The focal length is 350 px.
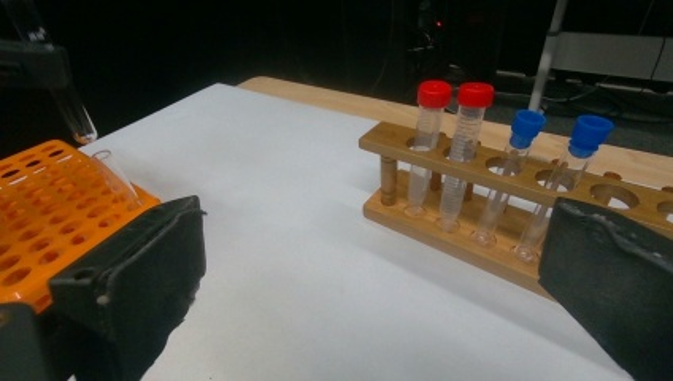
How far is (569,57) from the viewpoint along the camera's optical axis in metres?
1.413

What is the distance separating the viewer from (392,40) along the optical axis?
1.512m

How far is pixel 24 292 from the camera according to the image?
0.768 ft

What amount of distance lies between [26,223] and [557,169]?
0.419 metres

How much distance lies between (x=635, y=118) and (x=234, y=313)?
1.948 meters

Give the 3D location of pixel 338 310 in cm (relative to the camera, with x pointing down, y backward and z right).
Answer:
(8.8, -25.1, 0.2)

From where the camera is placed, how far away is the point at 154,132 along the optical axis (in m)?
0.519

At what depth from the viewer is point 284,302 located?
26.1cm

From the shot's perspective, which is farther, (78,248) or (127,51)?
(127,51)

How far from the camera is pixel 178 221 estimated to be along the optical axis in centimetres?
7.2

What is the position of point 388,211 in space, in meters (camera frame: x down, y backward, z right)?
(0.020, -0.306, 0.046)

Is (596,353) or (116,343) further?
(596,353)

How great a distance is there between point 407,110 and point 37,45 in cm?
43.3

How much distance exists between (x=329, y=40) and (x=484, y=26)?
2.362 ft

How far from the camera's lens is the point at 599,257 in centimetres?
6.7

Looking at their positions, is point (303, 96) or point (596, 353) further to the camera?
point (303, 96)

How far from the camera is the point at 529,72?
1.941 metres

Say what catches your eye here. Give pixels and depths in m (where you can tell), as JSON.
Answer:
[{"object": "orange rack", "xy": [48, 215], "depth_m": 0.302}, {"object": "clear tube", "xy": [115, 175]}, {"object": "wooden rack", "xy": [476, 238], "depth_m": 0.269}]
